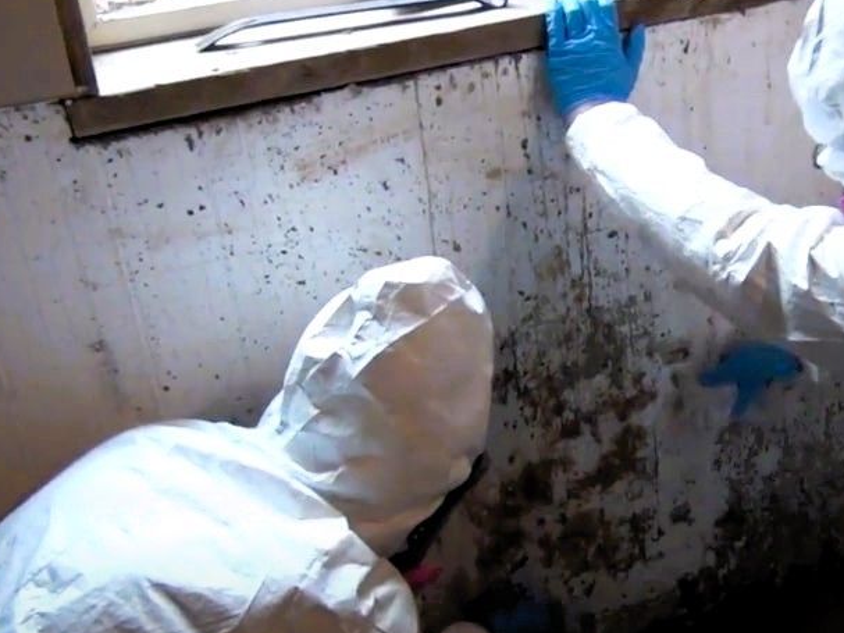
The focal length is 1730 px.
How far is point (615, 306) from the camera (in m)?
2.353
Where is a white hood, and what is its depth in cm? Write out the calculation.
Position in the image: (388, 397)
Edges: (352, 527), (430, 258)
Apparent size = sqrt((430 - 352)^2 + (527 - 258)^2) = 280 px
Physical size: about 30.6 cm
Depth = focal length * physical size / apparent size = 1730 * 30.6 / 280 = 189.1 cm
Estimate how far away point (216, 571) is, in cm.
176.7
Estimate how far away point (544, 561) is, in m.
2.467
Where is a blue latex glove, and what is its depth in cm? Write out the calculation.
Position in the image: (751, 372)
Edges: (704, 386), (798, 358)
Apparent size = sqrt((798 - 704)^2 + (386 - 358)^2) = 98 px
Physical size: about 14.0 cm
Depth = focal length * physical size / apparent size = 1730 * 14.0 / 98 = 247.1 cm
